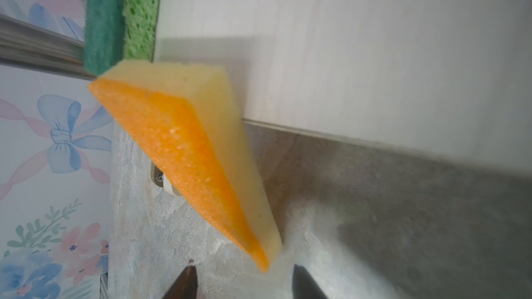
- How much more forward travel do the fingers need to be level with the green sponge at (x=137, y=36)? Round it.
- 6 centimeters
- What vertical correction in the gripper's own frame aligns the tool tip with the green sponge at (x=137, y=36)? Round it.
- up 10 centimeters
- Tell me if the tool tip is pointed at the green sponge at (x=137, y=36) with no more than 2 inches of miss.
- nope
